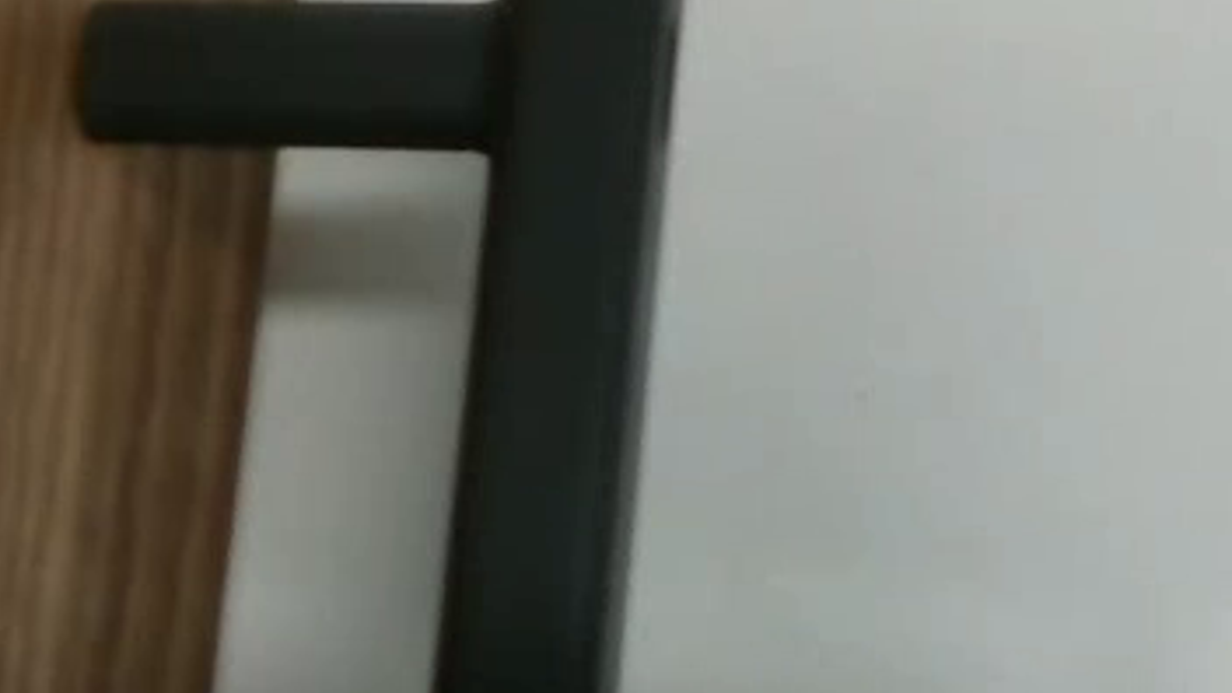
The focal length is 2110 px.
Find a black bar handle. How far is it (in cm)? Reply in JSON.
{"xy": [537, 446], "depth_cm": 17.3}
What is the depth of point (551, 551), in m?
0.172
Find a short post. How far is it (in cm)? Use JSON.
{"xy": [281, 71], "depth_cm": 18.4}
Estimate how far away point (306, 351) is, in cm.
24.6
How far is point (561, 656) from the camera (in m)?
0.171
